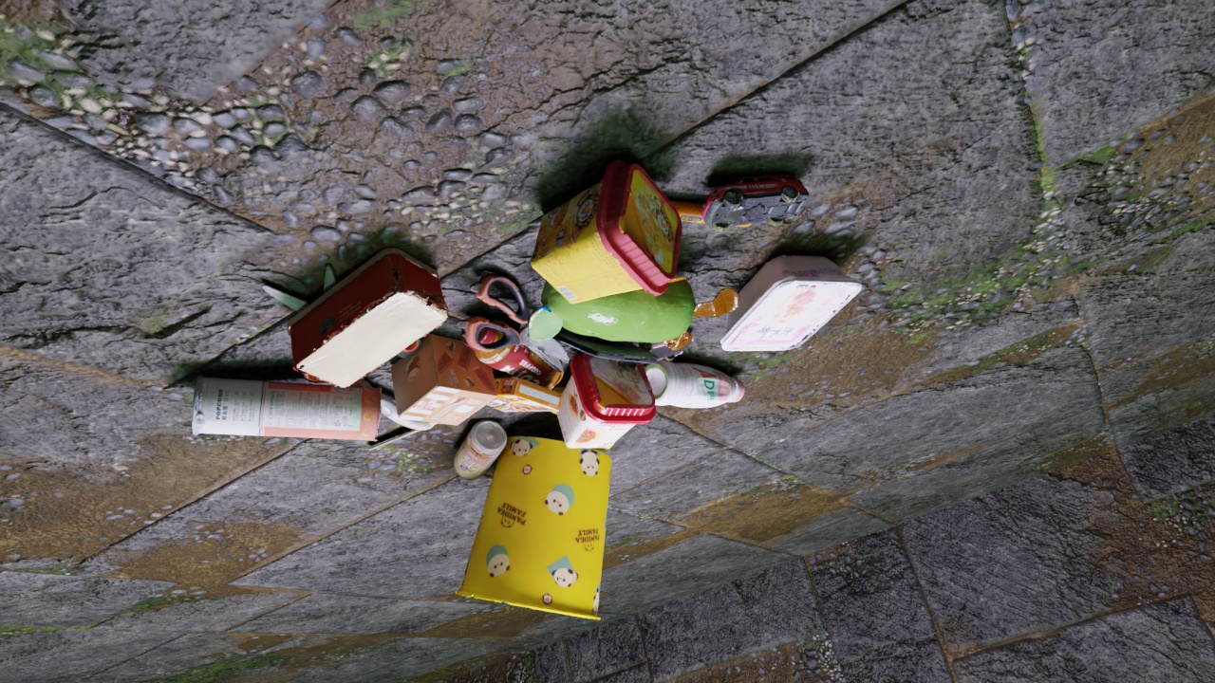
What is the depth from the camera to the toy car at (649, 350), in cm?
122.2
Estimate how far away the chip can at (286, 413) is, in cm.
107.6
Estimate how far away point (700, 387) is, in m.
1.311
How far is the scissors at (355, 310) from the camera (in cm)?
101.4
